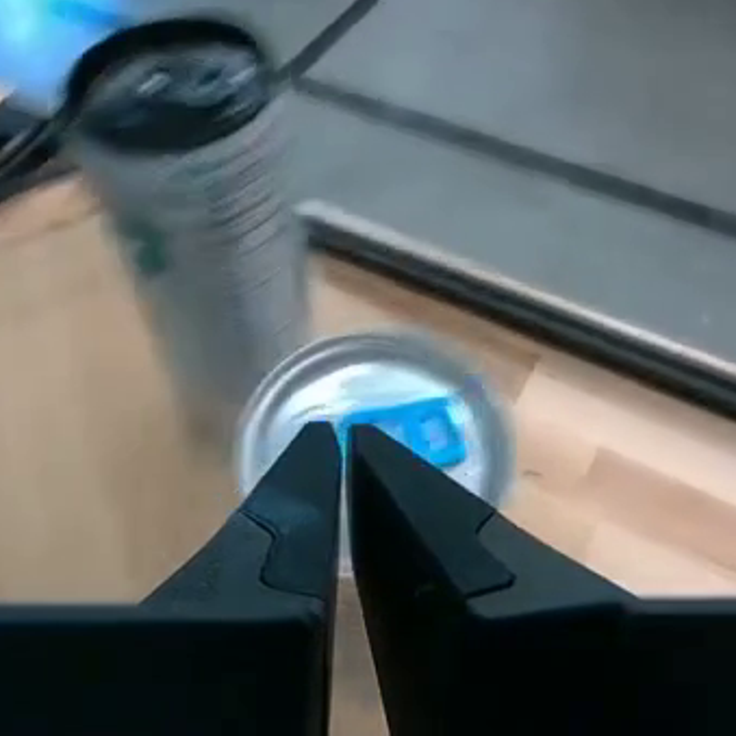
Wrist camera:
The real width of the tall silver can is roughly four centimetres.
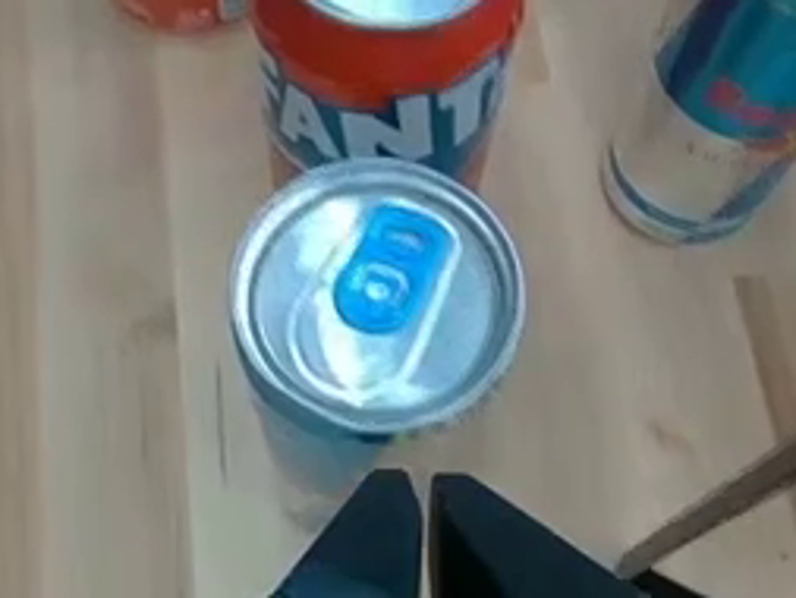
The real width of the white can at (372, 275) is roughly five centimetres.
